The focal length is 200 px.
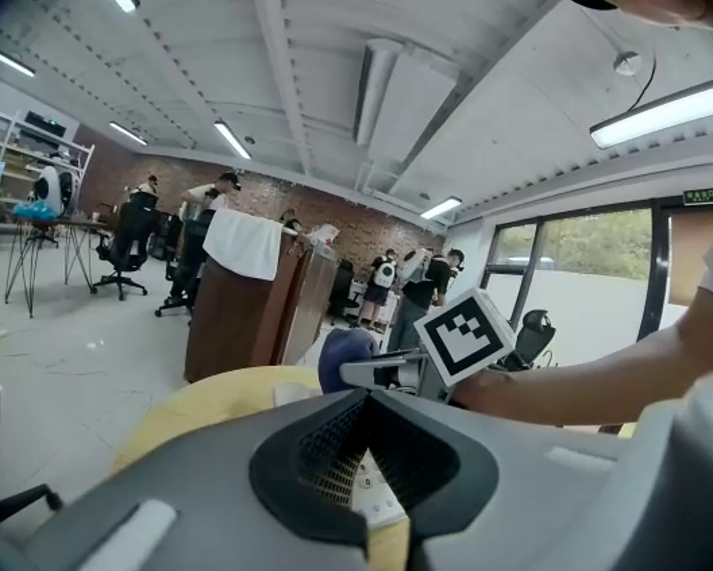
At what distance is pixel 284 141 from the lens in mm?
3162

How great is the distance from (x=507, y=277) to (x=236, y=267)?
3545mm

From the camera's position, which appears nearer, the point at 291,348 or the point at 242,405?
the point at 242,405

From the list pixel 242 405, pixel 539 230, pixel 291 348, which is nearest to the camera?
pixel 242 405

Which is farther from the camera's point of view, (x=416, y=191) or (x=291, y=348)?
(x=416, y=191)

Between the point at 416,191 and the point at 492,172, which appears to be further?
the point at 416,191

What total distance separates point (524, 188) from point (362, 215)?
304.4 centimetres

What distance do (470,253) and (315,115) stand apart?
3.48m

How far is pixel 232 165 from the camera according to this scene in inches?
153.38

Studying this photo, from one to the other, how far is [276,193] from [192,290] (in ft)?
10.21

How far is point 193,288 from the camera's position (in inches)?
67.40

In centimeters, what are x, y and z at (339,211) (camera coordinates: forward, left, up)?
(423.6, 36.5, 159.4)

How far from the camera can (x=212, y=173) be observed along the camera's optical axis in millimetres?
3758

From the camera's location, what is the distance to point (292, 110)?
7.129ft

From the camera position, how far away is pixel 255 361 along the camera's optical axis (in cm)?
85.9

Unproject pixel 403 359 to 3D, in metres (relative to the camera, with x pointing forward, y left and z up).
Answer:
(0.193, -0.046, -0.074)

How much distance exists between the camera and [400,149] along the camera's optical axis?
7.310 ft

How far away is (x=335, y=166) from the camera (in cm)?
373.1

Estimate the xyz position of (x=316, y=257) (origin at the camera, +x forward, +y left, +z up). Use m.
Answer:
(1.188, 0.235, 0.168)

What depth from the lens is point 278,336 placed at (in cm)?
107.2

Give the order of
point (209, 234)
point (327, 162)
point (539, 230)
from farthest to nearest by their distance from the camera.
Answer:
point (327, 162) → point (539, 230) → point (209, 234)

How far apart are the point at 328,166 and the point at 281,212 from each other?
4.479 ft

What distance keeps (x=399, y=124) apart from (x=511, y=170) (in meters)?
1.66
